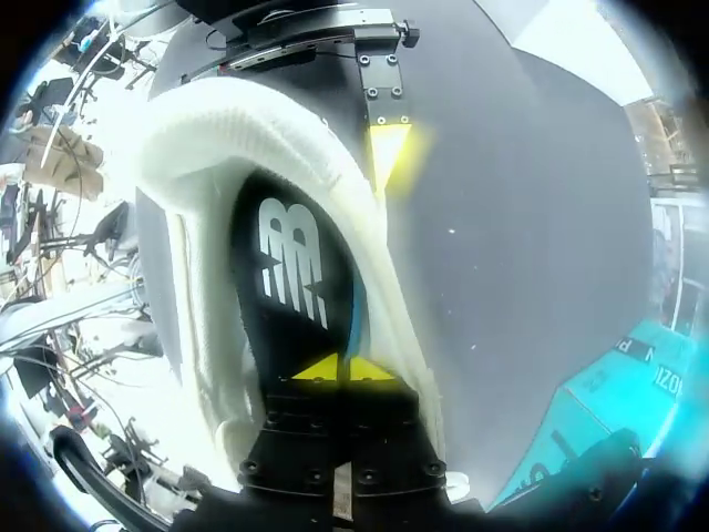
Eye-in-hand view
Query: Quick one: depth of the point at (492, 265)?
Result: Around 0.14m
Query: Between the point at (431, 137) and the point at (363, 145), what's the distance?
Result: Around 0.04m
Query: Could you figure out which of the point at (454, 412) and the point at (363, 145) is farther away?
Result: The point at (454, 412)
Query: how far away is the point at (165, 224) from the camera in this shot
Result: Around 0.15m
Query: Say the depth of the point at (431, 137).
Result: Around 0.13m
